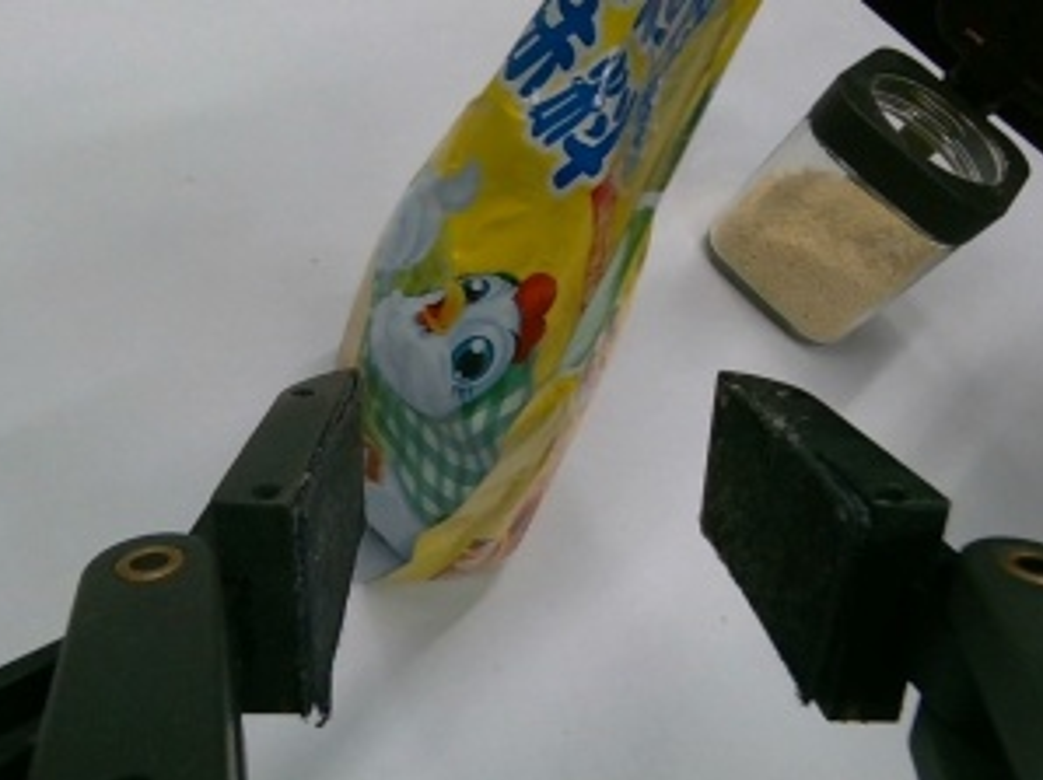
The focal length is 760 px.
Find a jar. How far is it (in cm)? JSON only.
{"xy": [890, 173], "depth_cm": 25.4}
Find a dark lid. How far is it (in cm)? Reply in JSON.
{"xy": [866, 124], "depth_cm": 25.2}
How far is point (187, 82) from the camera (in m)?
0.27
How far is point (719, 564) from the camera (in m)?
0.24
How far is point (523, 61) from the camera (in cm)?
14.2
